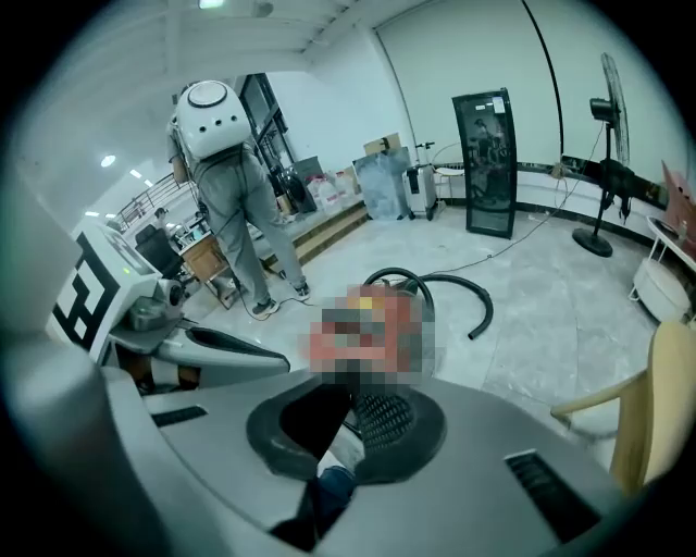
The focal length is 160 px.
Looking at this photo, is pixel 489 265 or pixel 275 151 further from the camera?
pixel 275 151

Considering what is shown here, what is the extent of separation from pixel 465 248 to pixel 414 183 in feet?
2.83

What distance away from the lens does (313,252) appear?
5.914 ft

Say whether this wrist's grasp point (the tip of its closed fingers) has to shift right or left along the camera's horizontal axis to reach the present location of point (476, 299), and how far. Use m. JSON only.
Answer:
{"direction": "right", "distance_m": 0.683}

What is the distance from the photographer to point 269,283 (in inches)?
66.76

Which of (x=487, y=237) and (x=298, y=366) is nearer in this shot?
(x=298, y=366)

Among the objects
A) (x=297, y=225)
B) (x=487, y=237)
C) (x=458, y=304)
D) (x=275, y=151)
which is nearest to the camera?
(x=458, y=304)

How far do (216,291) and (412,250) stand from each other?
211.5cm

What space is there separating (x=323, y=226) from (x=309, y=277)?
0.99 metres

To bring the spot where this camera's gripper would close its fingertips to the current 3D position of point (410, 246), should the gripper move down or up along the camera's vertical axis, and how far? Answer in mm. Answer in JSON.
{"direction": "up", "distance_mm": 349}

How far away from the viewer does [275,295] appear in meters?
1.44

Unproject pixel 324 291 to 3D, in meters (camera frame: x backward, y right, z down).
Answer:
(-1.262, -0.210, 0.085)

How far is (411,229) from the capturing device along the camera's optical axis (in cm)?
163.0

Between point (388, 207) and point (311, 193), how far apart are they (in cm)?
136.0

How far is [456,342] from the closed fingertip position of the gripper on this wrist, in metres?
0.75

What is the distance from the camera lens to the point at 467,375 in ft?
1.70

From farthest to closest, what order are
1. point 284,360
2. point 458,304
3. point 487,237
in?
point 487,237
point 458,304
point 284,360

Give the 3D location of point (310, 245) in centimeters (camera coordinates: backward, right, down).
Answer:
(-189.1, -48.8, -41.5)

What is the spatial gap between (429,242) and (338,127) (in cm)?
240.1

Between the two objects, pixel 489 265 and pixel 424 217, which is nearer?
pixel 489 265

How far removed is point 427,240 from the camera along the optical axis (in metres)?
1.35

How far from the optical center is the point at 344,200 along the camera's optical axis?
2455 mm

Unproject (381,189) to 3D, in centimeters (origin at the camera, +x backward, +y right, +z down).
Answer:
(-181.7, 35.8, -109.4)

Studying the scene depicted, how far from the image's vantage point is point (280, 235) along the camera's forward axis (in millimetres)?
1073

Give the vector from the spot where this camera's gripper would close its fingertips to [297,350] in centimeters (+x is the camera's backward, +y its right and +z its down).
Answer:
(-77.9, -30.8, 35.9)

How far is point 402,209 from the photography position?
6.110ft

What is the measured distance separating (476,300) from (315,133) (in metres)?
3.51
